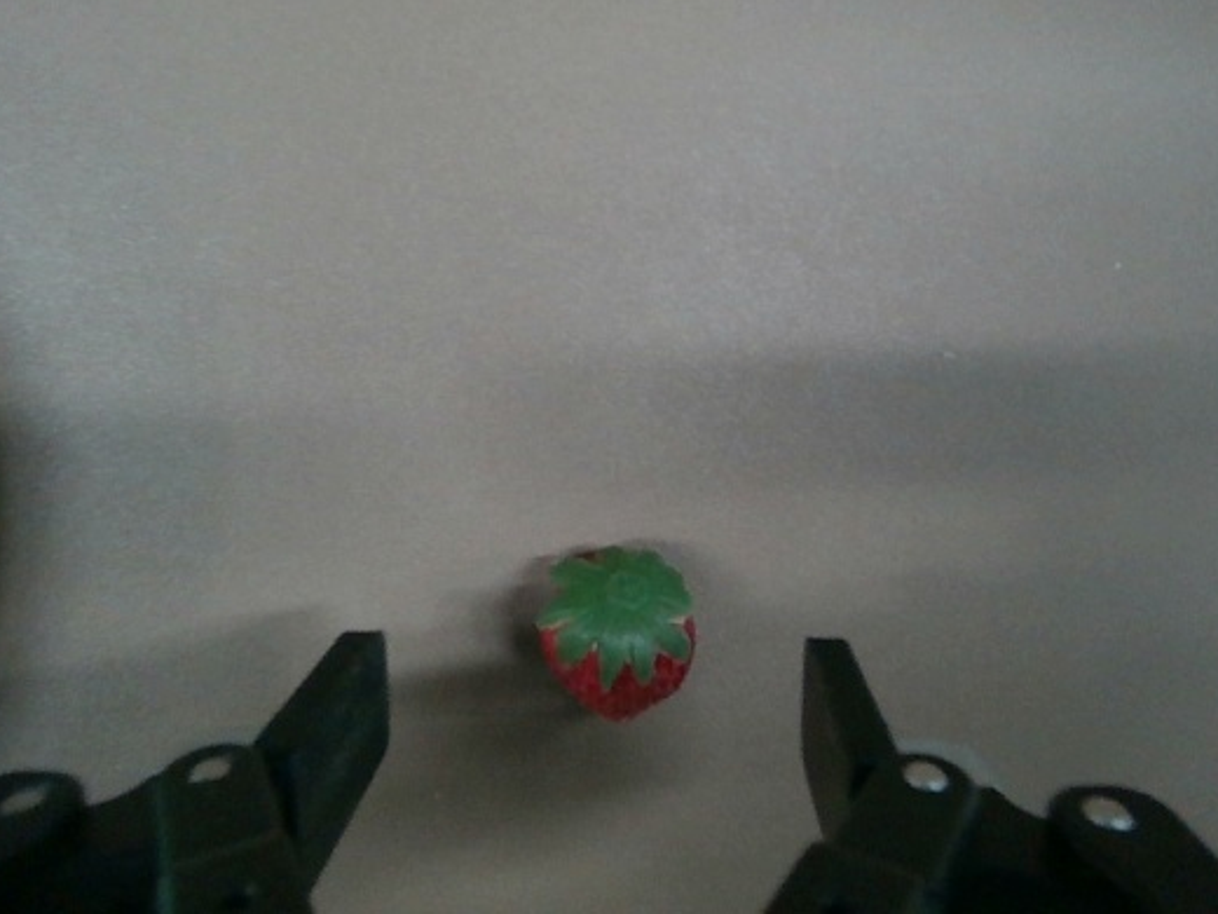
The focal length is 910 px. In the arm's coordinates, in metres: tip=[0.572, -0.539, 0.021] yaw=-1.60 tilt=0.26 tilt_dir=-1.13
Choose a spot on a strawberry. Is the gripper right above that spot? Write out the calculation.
Strawberry: at (614, 626)
Going straight down, the gripper lands at: (587, 690)
Error right in the image ≈ 0.006 m
Error up in the image ≈ 0.012 m
Image right, in the arm's axes = (cos(yaw), sin(yaw)) = (cos(-1.60), sin(-1.60)) = (-0.029, -1.000)
Image up, in the arm's axes = (-sin(yaw), cos(yaw)) = (1.000, -0.029)
Move = error right * image right + error up * image up = 0.006 * (-0.029, -1.000) + 0.012 * (1.000, -0.029) = (0.012, -0.006) m
New position = tip + move = (0.572, -0.539) + (0.012, -0.006) = (0.584, -0.545) m
Length of the move = sqrt(0.012^2 + (-0.006)^2) = 0.013 m
Lined up (within 0.02 m)? 0.013 < 0.02, so yes
